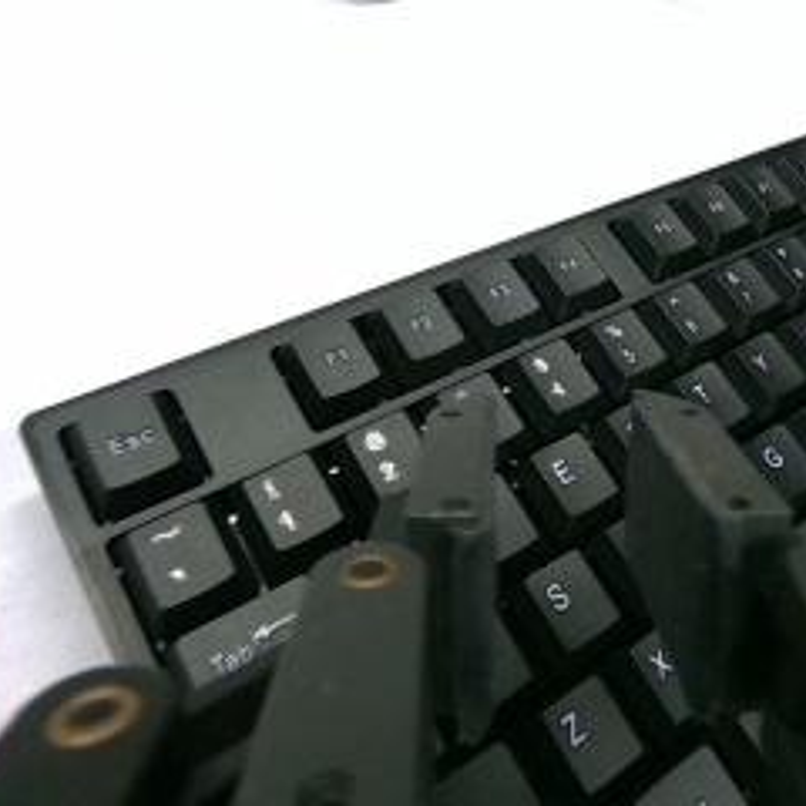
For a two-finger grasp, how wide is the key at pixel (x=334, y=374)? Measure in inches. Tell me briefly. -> The real-world width of the key at pixel (x=334, y=374) is close to 0.6 inches.
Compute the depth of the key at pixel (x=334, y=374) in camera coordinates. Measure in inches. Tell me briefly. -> The key at pixel (x=334, y=374) lies at roughly 5.3 inches from the camera.
